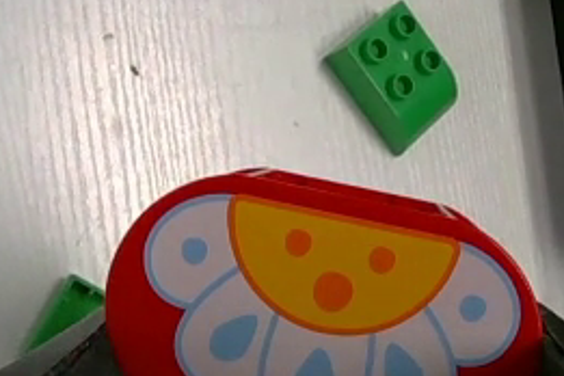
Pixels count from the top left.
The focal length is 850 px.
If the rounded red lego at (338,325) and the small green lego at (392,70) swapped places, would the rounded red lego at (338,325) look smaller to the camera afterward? yes
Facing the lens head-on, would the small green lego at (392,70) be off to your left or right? left
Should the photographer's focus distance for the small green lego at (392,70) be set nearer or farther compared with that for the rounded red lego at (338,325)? farther
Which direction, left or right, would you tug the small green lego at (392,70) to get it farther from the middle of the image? right
